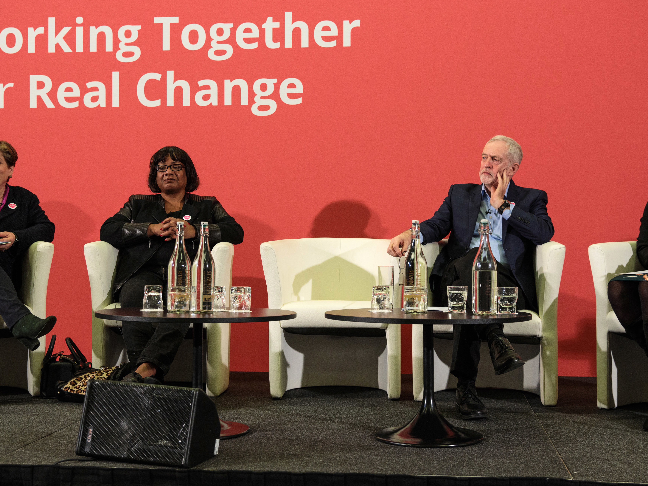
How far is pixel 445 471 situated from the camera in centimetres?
200

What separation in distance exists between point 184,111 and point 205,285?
1.94 metres

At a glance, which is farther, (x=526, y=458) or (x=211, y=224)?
(x=211, y=224)

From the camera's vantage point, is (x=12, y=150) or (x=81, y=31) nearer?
(x=12, y=150)

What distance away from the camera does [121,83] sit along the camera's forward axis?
4.23 meters

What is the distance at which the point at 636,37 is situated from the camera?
12.6 ft

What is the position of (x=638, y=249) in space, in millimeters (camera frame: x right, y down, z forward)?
(1373, 28, 3147)

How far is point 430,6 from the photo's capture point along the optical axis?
13.1ft

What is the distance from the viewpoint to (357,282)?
3691 millimetres

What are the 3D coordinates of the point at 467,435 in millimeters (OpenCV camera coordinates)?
(479, 645, 2422)

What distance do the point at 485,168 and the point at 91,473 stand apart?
211cm

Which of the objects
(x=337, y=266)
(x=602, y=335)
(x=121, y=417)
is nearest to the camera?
(x=121, y=417)

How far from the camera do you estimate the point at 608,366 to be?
302 centimetres

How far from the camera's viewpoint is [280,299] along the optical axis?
336cm

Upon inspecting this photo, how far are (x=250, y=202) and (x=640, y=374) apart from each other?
2.22 m

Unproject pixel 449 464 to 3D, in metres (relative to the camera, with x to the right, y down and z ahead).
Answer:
(0.36, 0.64, 2.09)

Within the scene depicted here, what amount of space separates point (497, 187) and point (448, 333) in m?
0.70

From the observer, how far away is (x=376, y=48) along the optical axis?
4.05m

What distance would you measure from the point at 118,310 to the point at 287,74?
211cm

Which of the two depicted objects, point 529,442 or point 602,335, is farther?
point 602,335

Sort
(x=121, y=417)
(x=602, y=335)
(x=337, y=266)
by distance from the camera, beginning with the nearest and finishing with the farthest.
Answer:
(x=121, y=417)
(x=602, y=335)
(x=337, y=266)

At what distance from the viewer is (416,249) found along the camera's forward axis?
2.56 meters

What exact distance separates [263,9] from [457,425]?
262 cm
